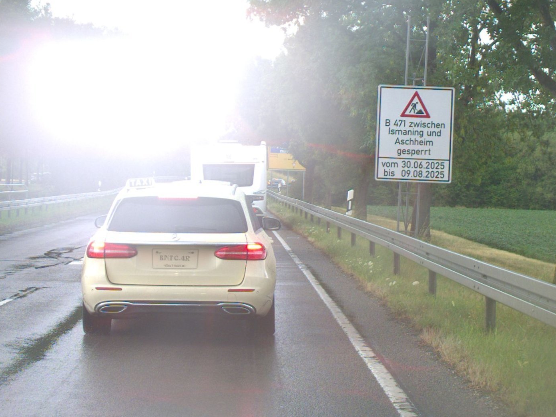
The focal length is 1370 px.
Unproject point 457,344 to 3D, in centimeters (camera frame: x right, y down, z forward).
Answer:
(157, 118, 1206)

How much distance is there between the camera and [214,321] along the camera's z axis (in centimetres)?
1217

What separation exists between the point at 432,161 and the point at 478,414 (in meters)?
27.2

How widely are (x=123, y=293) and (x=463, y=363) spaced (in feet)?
10.1

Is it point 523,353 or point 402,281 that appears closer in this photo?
point 523,353

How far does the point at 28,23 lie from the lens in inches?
3105

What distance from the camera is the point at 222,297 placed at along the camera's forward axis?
1209 cm

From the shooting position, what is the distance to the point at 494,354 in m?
11.3

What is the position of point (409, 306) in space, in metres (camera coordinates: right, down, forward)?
(1.43, 1.06, 14.96)

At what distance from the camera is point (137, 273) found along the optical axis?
12.1 metres

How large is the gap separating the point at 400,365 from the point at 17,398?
131 inches

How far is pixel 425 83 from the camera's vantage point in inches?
1480

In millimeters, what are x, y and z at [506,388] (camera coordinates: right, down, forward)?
(1616, 1261, 9700)

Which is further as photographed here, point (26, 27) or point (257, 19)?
point (26, 27)

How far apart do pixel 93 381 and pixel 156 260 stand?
1935 mm

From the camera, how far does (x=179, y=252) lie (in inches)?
478

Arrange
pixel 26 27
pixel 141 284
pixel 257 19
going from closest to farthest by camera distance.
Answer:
pixel 141 284, pixel 257 19, pixel 26 27

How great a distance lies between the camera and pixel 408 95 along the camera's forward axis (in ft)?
118

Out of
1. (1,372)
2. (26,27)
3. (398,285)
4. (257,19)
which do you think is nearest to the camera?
(1,372)

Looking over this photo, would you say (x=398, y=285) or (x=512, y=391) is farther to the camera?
(x=398, y=285)

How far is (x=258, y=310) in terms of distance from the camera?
39.9 ft

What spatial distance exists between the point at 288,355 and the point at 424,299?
4.69 meters

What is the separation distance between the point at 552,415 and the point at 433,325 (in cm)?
499
